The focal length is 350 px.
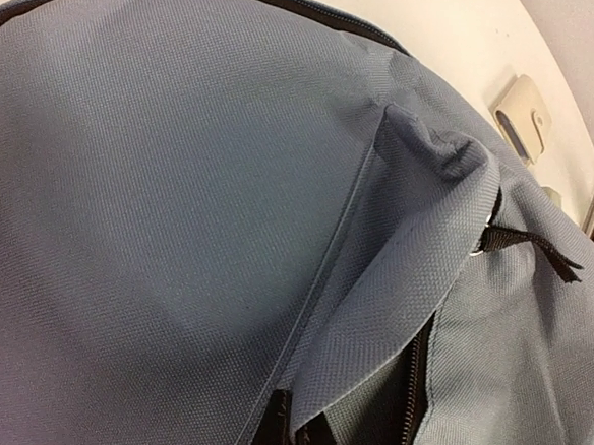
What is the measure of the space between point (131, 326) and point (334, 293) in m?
0.08

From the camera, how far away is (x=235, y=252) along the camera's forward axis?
0.13m

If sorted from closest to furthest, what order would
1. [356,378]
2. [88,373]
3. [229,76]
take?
[356,378] → [88,373] → [229,76]

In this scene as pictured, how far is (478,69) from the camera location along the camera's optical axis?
0.31 meters

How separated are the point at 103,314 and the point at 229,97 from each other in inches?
3.87

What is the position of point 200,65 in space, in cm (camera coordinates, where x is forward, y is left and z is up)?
(13.2, 4.0, 6.6)

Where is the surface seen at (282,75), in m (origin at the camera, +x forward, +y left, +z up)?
(0.140, 0.006, 0.063)

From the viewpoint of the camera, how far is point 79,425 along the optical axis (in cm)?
9.8

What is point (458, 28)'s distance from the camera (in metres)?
0.31

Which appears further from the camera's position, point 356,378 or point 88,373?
point 88,373

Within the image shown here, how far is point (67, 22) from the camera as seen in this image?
4.67 inches

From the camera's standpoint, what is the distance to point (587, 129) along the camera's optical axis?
1.437ft

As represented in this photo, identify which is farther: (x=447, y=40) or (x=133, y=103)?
(x=447, y=40)

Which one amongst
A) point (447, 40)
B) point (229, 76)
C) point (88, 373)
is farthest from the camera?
point (447, 40)

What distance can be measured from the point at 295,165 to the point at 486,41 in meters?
0.35

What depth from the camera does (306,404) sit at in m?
0.08

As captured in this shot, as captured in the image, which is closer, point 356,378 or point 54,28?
point 356,378

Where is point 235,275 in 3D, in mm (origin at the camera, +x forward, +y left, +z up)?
(124, 22, -19)

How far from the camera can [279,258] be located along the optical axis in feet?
0.43

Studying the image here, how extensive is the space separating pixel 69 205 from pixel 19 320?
50 mm

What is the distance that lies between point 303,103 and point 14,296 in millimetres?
143

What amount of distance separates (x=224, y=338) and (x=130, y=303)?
0.120 feet

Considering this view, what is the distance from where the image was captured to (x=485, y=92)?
309 mm
